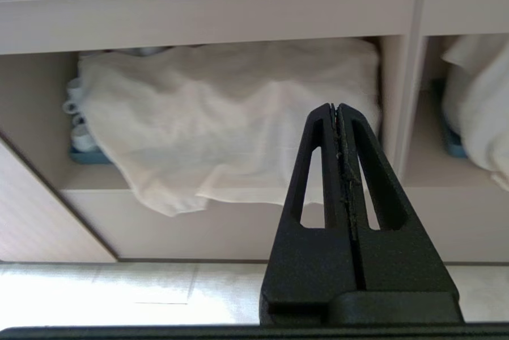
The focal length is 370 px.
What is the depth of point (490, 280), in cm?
106.8
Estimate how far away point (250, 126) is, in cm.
82.5
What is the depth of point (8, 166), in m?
0.825
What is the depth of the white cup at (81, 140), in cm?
91.9
